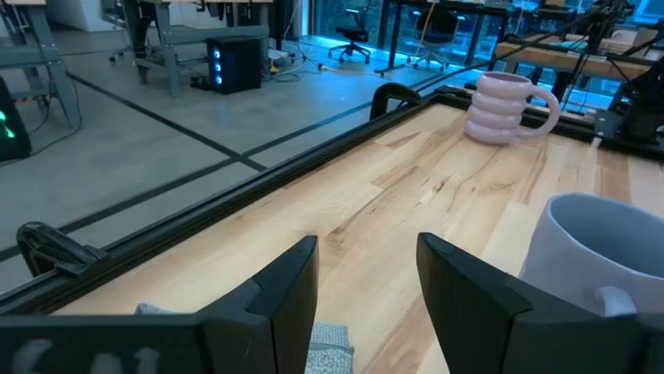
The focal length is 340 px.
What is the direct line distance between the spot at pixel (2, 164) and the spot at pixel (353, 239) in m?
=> 2.54 m
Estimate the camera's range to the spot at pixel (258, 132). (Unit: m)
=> 2.58 m
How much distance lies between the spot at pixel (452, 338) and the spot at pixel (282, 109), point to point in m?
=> 3.11 m
